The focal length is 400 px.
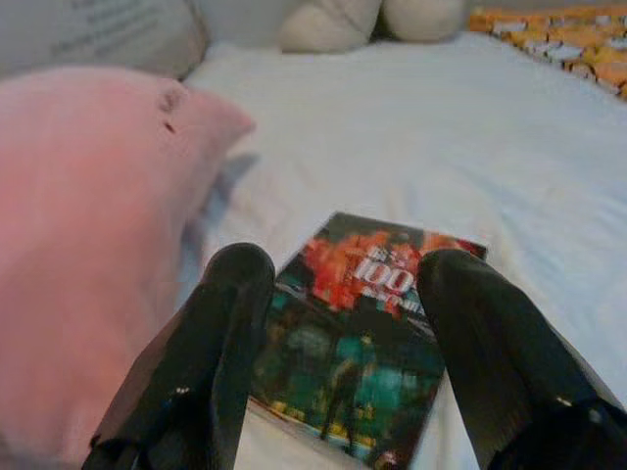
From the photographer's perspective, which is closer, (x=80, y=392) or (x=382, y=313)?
(x=80, y=392)

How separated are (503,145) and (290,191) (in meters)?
0.29

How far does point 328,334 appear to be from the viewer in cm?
27.8

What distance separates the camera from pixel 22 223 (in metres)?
0.21

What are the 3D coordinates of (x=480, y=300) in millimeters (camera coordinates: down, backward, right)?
(12, -76, 31)

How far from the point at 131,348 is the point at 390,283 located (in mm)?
190

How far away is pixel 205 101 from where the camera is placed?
15.11 inches

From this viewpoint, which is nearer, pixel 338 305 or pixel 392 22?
pixel 338 305

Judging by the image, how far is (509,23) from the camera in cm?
107.5

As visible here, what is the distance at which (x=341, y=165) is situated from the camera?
505 millimetres

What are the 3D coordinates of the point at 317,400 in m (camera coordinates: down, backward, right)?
(0.100, -0.243, 0.000)

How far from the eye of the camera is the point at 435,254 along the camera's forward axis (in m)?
0.10

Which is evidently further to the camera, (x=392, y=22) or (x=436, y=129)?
(x=392, y=22)

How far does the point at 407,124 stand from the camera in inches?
23.67

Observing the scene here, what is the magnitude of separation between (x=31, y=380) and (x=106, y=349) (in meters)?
0.03

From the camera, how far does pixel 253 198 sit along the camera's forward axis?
17.80 inches

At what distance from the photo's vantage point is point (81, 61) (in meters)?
0.57

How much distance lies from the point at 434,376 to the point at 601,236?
0.24 meters

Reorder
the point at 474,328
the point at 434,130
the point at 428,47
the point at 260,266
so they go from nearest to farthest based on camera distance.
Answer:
1. the point at 474,328
2. the point at 260,266
3. the point at 434,130
4. the point at 428,47

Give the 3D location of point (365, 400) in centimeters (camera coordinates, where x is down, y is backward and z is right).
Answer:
(10.0, -24.2, 2.9)

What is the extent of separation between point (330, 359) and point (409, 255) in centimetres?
12.5

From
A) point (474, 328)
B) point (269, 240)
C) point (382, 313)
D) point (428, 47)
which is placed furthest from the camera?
point (428, 47)

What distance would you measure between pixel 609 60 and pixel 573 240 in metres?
0.63
